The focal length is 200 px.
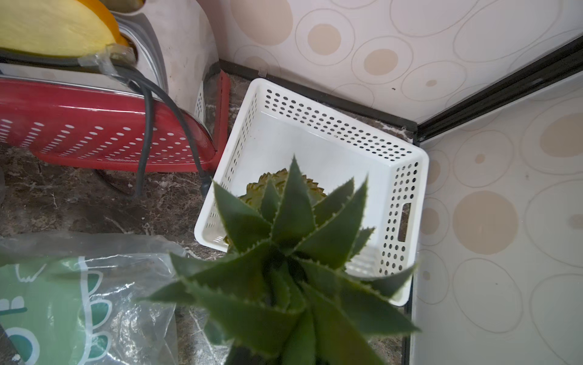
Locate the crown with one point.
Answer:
(284, 252)

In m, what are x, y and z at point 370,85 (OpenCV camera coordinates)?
(0.170, -0.189, 0.431)

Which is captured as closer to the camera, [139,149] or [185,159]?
[139,149]

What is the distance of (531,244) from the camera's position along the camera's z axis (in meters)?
0.299

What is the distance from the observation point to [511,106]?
14.21 inches

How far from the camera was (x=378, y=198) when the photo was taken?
42.9 cm

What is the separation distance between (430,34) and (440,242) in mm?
370

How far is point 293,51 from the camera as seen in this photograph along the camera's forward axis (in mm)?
391

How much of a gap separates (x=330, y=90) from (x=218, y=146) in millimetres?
281

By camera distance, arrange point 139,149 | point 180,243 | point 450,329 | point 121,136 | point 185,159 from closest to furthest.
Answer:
point 121,136
point 139,149
point 185,159
point 180,243
point 450,329

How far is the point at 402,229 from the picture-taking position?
1.211ft

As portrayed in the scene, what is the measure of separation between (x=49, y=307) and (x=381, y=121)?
60.1 centimetres

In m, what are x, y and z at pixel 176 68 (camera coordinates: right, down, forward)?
(-0.116, -0.107, 0.207)

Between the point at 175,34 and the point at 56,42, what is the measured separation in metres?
0.094

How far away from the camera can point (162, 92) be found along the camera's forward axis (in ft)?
0.600

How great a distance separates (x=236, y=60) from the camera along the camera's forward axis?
17.12 inches

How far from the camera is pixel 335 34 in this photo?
1.131 ft

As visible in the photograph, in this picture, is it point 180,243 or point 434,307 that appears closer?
point 180,243
